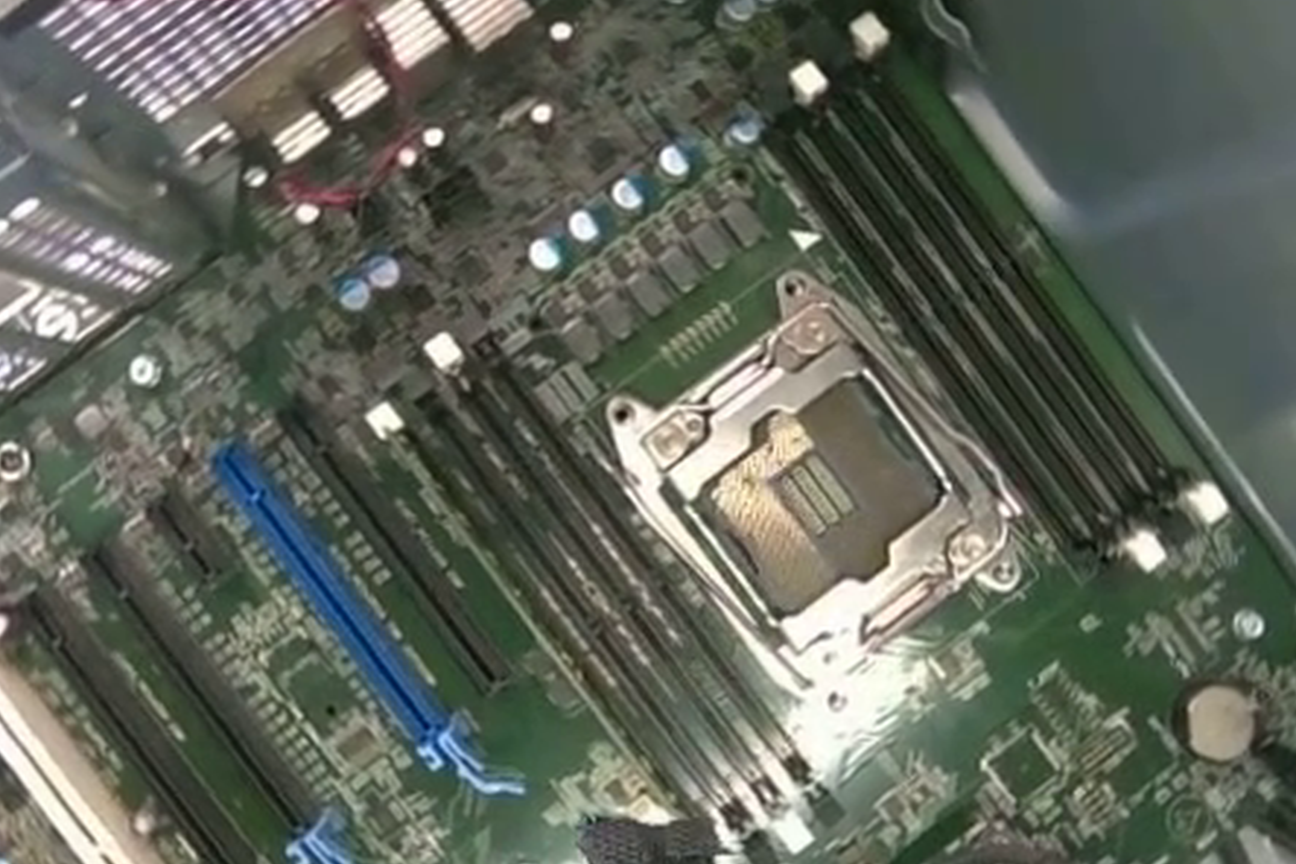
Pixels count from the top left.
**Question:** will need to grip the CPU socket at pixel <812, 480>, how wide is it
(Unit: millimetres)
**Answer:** Something like 77 millimetres.

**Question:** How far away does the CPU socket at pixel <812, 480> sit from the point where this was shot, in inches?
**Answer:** Maybe 11.9 inches.

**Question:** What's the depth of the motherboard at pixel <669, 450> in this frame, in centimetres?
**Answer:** I'd say 29.8 centimetres.

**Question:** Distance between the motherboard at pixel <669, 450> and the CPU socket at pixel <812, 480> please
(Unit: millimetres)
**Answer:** It's about 39 millimetres.

